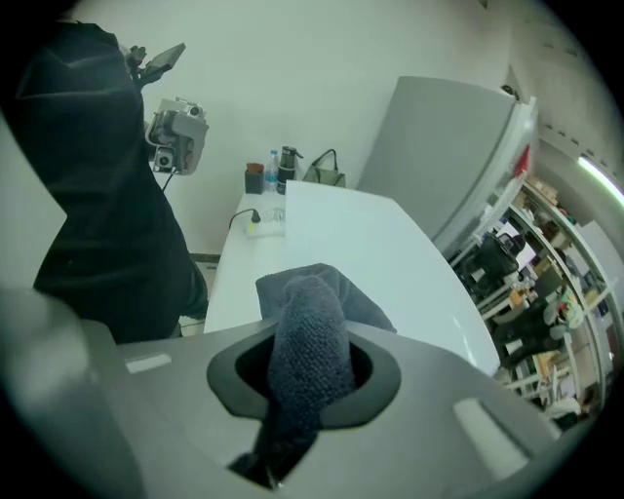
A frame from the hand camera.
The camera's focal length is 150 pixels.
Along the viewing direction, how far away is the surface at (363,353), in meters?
0.066
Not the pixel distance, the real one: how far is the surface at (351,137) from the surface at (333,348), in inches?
35.5
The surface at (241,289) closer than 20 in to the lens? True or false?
true
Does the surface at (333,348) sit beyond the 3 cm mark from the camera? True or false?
true
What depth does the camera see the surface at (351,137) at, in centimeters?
67.2
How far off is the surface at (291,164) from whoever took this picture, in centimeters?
69.1
